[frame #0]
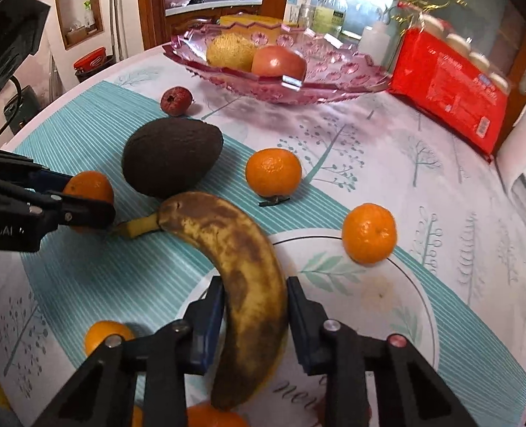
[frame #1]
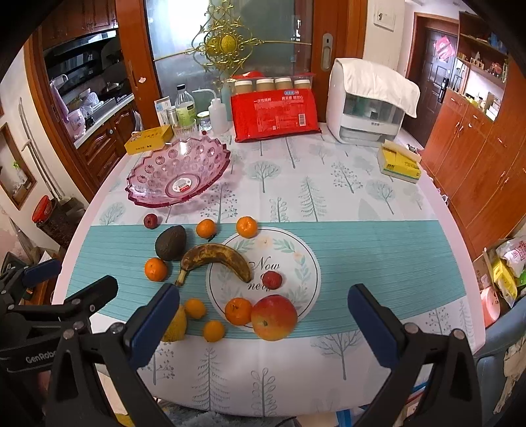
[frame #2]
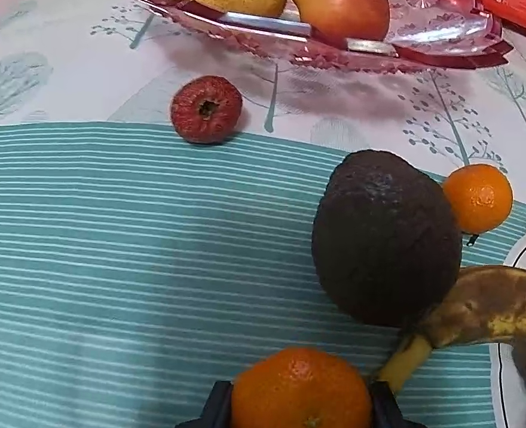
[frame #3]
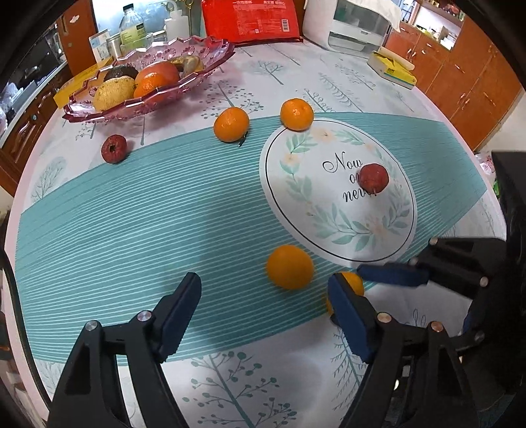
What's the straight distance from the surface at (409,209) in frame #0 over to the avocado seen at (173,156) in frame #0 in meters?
It's about 0.210 m.
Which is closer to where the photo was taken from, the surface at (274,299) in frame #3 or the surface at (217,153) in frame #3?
The surface at (274,299) in frame #3 is closer.
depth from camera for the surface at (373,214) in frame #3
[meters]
Looks like 0.192 m.
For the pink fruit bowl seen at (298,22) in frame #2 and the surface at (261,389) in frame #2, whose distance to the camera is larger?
The pink fruit bowl seen at (298,22) in frame #2, by depth.
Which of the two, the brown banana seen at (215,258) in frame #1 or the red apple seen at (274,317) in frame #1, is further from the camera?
That's the brown banana.
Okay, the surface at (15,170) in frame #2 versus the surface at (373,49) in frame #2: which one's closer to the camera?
Should be the surface at (373,49) in frame #2.
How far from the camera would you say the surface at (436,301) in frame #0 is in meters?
0.140 m from the camera.
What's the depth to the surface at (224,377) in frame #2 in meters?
Around 0.128 m.
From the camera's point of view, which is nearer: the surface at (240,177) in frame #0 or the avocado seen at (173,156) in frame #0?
the avocado seen at (173,156) in frame #0
